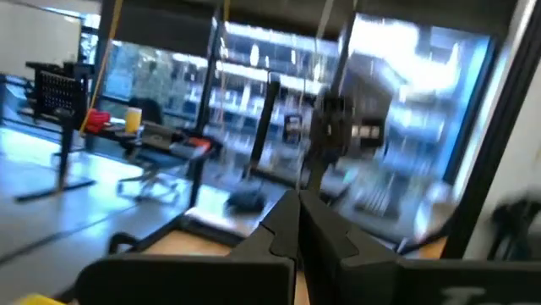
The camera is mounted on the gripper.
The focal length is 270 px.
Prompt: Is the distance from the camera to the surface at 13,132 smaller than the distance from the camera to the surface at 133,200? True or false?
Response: false

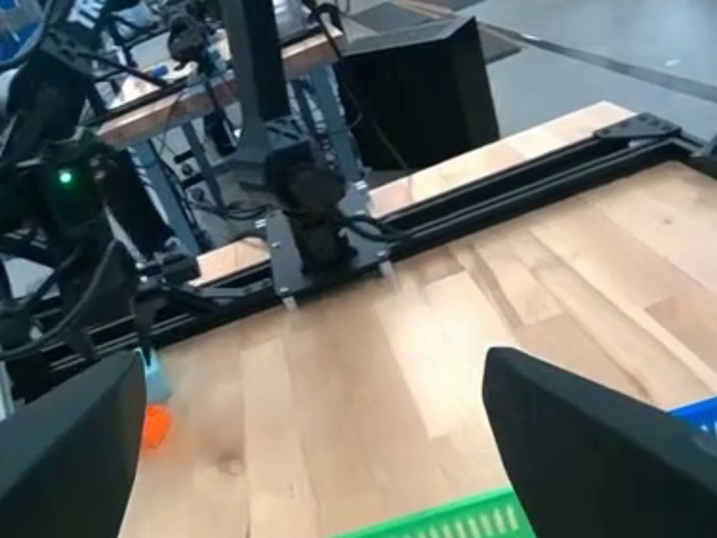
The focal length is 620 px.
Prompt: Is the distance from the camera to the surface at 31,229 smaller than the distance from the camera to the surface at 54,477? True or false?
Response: false

